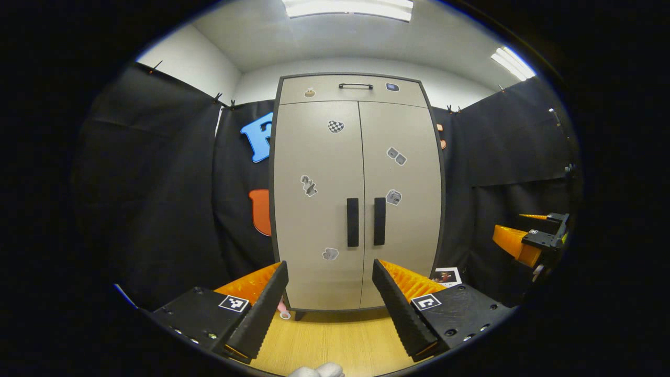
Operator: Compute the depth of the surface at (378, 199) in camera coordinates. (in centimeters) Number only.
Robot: 46.5
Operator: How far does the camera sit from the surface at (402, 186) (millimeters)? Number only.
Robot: 480
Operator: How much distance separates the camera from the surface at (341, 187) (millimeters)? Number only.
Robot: 467
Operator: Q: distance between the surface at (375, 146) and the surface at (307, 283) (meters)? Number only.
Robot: 0.532
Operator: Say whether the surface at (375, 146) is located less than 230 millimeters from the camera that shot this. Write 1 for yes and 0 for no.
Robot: 0
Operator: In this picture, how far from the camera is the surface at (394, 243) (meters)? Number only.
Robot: 0.478
